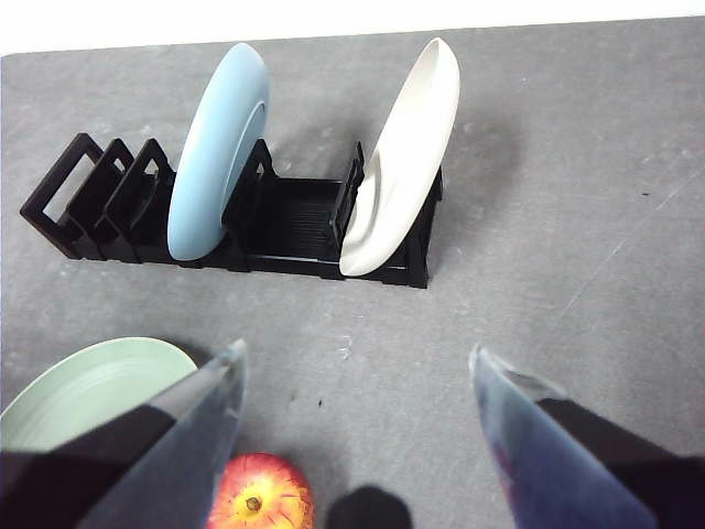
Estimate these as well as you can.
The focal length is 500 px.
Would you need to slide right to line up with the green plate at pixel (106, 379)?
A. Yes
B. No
B
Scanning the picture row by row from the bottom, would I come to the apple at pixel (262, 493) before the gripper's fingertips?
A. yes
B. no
A
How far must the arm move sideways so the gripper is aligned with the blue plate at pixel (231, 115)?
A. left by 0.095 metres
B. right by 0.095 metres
A
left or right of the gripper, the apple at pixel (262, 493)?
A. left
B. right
A
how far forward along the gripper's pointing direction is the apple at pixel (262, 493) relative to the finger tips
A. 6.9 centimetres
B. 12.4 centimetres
B
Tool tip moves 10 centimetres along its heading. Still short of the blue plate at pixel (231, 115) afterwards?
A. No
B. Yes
B
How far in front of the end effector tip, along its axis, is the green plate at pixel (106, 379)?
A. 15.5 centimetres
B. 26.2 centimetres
B
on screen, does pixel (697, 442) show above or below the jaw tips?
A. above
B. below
B
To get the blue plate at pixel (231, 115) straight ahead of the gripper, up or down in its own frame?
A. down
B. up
B
